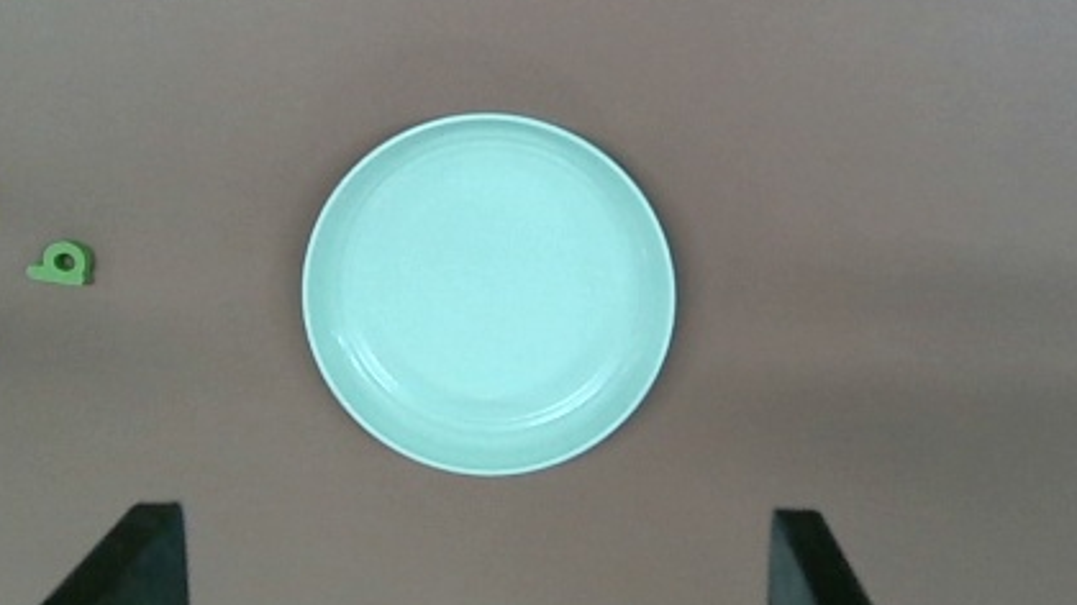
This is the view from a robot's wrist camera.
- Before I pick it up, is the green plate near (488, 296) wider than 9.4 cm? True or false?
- true
